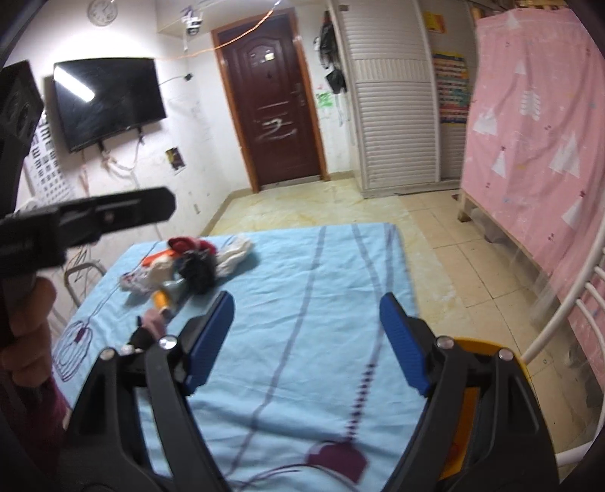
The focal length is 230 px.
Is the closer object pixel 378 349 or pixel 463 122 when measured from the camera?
pixel 378 349

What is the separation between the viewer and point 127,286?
11.27 inches

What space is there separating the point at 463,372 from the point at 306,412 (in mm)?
141

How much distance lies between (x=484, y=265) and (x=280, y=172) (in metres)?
2.25

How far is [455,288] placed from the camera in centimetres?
105.0

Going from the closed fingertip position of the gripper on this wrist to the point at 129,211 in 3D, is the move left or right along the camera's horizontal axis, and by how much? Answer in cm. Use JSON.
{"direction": "left", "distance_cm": 8.1}

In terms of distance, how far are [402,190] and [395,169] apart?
206 millimetres

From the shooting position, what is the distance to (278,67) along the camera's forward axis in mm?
1950

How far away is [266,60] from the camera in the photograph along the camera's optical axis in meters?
1.90

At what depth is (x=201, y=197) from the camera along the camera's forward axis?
6.698 ft

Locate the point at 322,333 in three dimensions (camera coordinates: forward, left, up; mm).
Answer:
(210, -15, -91)

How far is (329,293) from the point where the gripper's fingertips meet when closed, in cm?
12.8

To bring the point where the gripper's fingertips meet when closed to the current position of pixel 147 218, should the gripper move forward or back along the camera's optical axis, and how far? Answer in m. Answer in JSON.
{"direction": "back", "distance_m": 0.035}

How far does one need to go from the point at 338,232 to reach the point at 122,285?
361 millimetres

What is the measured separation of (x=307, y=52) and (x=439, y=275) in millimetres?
2299

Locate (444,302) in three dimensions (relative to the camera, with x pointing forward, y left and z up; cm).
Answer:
(99.7, -70.1, -32.5)

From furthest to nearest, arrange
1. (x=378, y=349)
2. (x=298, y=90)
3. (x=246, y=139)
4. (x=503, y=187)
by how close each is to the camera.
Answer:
(x=246, y=139) > (x=298, y=90) > (x=503, y=187) > (x=378, y=349)

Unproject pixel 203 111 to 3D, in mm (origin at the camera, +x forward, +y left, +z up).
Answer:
(2103, 1135, 1398)

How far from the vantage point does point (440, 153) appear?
176.9 centimetres

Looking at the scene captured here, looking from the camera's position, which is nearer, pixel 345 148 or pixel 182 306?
pixel 182 306

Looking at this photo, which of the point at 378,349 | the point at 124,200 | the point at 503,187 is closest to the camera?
the point at 124,200

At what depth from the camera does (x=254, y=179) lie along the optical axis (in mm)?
2601

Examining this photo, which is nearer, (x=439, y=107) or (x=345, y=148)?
(x=439, y=107)

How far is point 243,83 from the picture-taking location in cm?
203.2

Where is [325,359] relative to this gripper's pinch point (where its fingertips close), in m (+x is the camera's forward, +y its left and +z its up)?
(0.057, -0.016, -0.071)

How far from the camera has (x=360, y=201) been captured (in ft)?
6.70

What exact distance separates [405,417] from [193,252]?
0.29 metres
